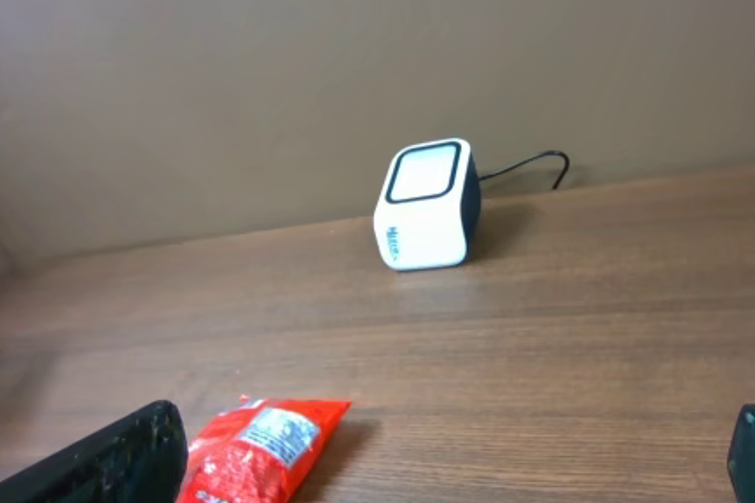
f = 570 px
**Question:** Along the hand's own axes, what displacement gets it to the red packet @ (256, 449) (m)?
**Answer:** left 0.118, then down 0.184, then forward 0.169

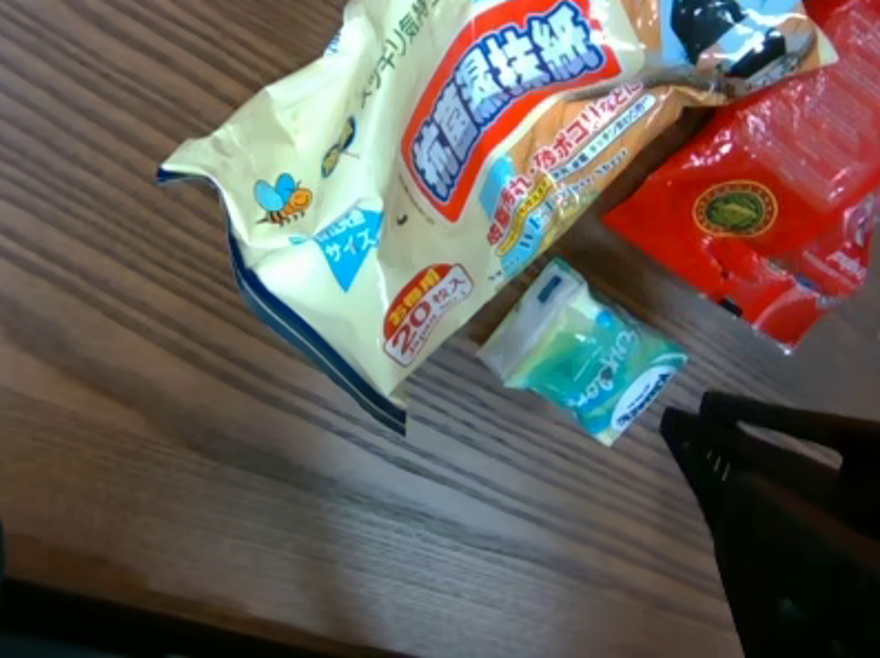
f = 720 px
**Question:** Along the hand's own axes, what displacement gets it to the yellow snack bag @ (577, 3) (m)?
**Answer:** right 0.064, then up 0.048, then forward 0.152

